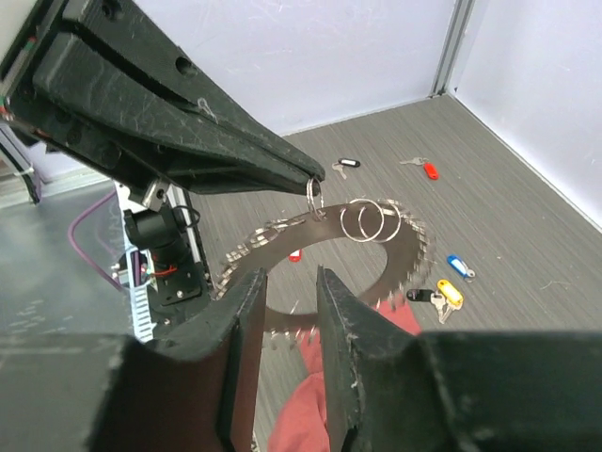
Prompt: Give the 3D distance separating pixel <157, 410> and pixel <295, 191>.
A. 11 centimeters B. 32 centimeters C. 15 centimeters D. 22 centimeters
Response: C.

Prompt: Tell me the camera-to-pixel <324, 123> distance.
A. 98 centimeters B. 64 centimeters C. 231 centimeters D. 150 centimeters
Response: A.

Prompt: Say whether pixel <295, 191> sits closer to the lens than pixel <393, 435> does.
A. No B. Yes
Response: A.

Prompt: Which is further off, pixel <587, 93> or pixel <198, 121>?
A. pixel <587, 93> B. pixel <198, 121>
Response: A.

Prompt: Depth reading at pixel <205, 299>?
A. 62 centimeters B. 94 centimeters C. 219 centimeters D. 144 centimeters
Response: A.

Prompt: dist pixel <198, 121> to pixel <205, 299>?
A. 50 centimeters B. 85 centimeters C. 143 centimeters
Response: A.

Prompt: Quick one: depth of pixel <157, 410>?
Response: 5 centimeters

